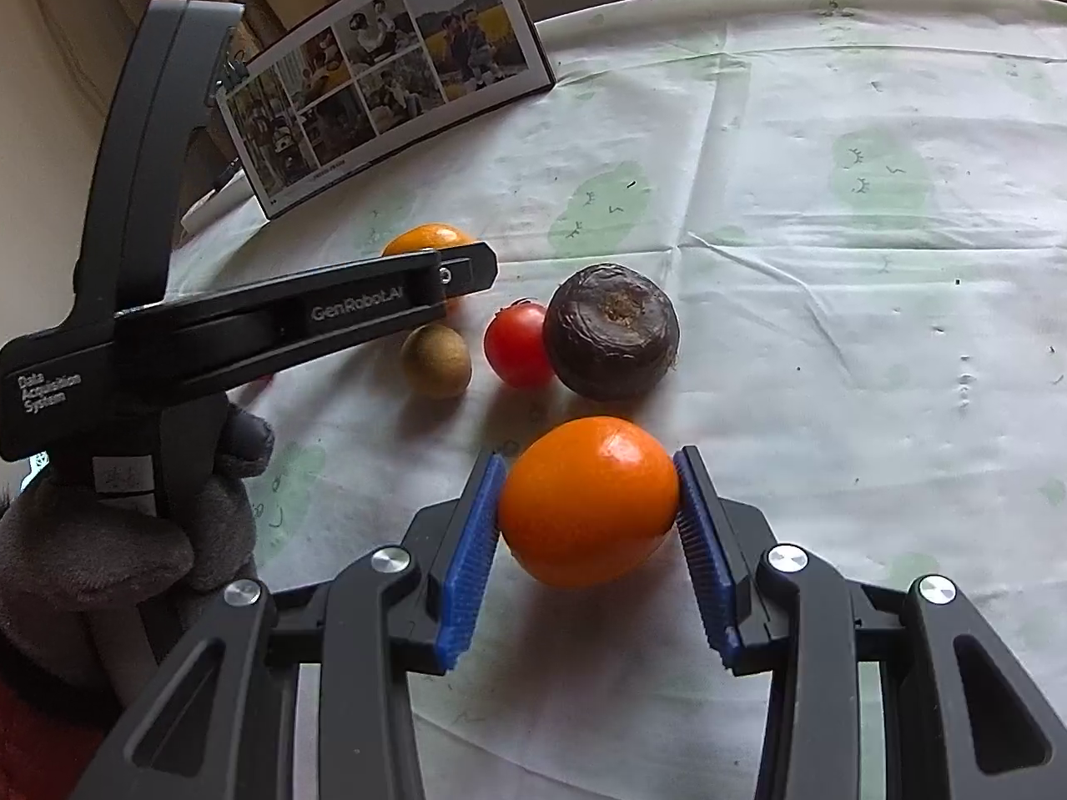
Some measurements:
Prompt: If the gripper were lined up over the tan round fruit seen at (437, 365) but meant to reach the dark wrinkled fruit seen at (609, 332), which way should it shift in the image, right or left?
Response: right

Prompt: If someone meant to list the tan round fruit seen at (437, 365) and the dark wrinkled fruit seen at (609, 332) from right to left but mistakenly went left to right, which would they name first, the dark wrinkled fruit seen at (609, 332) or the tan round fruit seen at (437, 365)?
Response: the tan round fruit

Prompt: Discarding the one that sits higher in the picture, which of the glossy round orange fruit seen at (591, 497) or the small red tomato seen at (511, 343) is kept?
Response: the glossy round orange fruit

